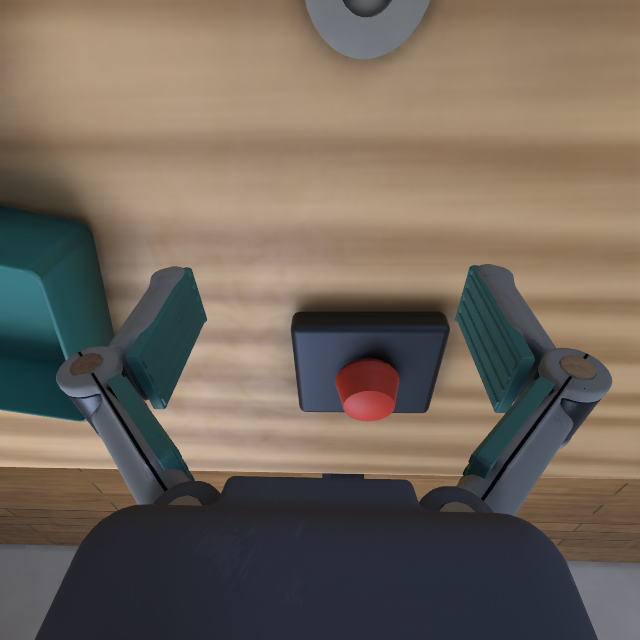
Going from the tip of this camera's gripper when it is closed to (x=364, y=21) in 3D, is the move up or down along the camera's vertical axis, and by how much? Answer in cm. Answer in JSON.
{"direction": "up", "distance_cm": 11.3}

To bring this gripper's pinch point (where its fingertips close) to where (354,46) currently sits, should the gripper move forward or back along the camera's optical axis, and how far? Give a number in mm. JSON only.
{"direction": "forward", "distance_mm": 21}

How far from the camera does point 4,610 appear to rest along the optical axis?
98.70 inches

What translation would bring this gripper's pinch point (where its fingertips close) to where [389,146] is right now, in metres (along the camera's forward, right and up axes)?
(0.055, 0.033, 0.080)

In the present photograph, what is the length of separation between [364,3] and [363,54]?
1.9 cm

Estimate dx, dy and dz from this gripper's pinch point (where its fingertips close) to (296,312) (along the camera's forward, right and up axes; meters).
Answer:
(0.127, -0.020, -0.005)

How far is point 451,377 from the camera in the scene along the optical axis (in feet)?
1.011

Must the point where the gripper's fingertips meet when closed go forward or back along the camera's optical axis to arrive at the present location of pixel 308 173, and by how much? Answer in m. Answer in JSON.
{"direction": "forward", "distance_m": 0.065}

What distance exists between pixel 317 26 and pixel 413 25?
0.040 metres

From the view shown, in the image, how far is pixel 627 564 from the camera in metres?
2.593

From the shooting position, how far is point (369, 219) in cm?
21.8

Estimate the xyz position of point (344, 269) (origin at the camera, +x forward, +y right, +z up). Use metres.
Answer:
(0.241, 0.016, 0.033)

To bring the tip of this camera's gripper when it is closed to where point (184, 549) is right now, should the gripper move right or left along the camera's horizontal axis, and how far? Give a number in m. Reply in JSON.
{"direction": "left", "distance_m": 0.022}

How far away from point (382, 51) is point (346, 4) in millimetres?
24

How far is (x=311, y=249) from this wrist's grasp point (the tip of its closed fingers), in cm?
10.3

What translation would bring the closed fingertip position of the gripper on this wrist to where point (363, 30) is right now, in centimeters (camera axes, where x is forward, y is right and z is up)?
(1.8, 1.5, 11.1)

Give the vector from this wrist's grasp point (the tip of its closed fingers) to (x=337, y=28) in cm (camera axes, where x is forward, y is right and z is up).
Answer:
(1.8, 0.4, 11.2)

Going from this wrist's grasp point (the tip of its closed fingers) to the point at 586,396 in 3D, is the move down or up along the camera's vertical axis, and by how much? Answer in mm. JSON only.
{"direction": "down", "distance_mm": 28}

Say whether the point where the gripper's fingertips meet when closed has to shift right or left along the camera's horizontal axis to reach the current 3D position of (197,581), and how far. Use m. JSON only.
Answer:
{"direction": "left", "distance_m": 0.019}

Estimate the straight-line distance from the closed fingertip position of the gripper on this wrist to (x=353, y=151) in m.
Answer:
0.098
